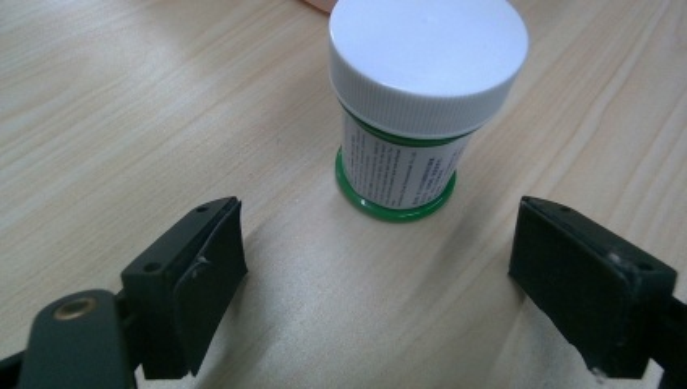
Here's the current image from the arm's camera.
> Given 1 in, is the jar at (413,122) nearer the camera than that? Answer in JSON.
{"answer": false}
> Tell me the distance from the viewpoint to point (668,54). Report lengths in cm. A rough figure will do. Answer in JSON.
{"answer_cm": 15}
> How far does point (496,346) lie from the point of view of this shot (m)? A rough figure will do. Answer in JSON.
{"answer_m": 0.09}
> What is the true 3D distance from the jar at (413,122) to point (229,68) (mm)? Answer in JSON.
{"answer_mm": 101}
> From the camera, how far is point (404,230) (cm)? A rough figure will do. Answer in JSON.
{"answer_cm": 11}
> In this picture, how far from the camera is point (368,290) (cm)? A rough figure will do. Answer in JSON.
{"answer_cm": 10}
